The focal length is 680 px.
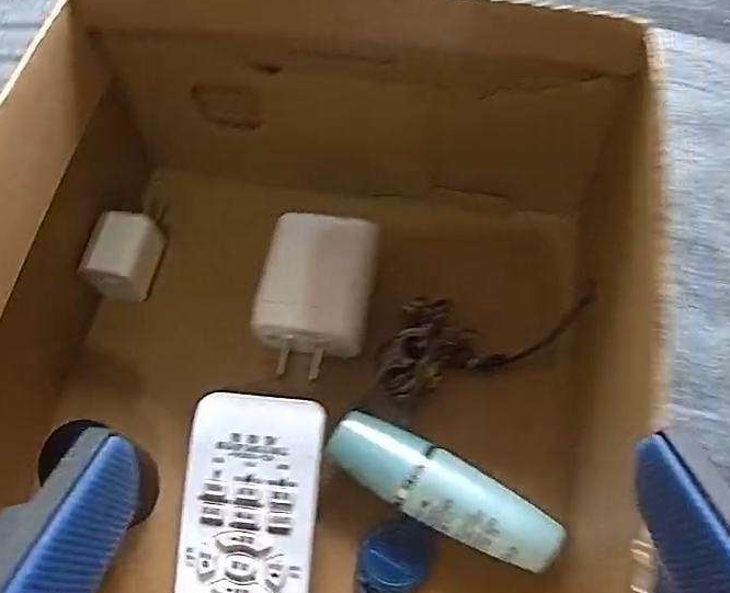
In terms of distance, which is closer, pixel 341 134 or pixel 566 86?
pixel 566 86

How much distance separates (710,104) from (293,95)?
21.6 centimetres

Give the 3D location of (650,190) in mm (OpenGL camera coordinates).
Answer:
(80, 29, -175)

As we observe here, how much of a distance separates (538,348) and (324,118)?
0.125 m

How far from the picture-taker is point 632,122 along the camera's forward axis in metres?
0.199

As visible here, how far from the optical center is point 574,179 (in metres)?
0.263

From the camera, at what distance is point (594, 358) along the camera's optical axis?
224 millimetres

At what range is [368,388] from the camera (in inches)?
10.21

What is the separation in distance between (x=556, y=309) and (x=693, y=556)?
0.187m

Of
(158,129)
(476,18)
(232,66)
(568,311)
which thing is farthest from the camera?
(158,129)

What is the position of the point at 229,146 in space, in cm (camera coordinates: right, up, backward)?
(-6.1, 6.6, -29.2)

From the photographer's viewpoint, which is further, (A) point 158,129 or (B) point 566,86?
(A) point 158,129

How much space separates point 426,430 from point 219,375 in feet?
0.284

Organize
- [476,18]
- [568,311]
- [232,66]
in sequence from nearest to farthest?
[476,18], [232,66], [568,311]

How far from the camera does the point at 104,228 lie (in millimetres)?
276

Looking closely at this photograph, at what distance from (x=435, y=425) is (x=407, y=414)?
1.2 centimetres

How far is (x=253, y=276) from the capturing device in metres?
0.289

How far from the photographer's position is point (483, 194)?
0.934ft

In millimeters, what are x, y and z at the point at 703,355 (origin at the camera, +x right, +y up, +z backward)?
(140, -27, -255)

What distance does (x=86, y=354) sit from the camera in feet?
0.920

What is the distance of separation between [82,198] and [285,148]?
0.295 ft

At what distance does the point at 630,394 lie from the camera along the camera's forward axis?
0.169 m

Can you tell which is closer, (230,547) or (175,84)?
(230,547)
